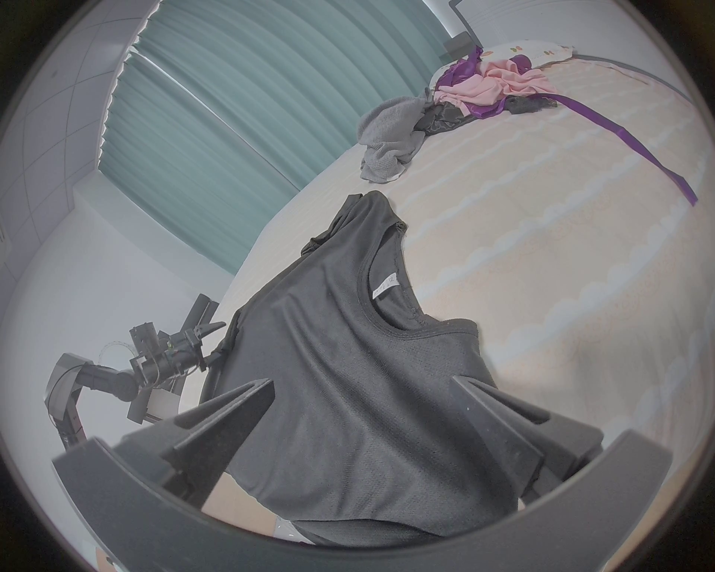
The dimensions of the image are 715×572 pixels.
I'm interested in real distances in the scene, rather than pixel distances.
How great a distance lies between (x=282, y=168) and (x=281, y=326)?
1.632 m

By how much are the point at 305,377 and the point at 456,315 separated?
160mm

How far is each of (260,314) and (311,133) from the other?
1490mm

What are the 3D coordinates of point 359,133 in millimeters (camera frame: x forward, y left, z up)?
(372, -5, 352)

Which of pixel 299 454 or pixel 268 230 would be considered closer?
pixel 299 454

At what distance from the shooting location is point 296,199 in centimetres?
110.1

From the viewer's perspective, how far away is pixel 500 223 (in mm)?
145

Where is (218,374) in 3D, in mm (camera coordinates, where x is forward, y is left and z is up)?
(374, 330, -210)

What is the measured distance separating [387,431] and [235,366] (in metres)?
0.345

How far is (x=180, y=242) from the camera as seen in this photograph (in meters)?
1.898

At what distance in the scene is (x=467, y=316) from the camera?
12.7cm

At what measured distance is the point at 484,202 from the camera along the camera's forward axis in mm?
168

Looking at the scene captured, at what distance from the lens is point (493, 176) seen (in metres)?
0.176

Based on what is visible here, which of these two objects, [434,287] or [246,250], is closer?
[434,287]

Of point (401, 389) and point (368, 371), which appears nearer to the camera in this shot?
point (401, 389)

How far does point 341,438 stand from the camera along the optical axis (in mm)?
129

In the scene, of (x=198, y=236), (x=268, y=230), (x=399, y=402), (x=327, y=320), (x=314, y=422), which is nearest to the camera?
(x=399, y=402)

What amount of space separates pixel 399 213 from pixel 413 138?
10.12 inches

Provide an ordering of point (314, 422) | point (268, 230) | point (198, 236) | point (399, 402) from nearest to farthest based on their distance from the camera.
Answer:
point (399, 402) < point (314, 422) < point (268, 230) < point (198, 236)

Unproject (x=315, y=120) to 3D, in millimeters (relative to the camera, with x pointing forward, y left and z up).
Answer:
(1141, 305, 1227)

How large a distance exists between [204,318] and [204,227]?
1079 millimetres

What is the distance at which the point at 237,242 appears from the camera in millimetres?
2015

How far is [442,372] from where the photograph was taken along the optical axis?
0.111 meters
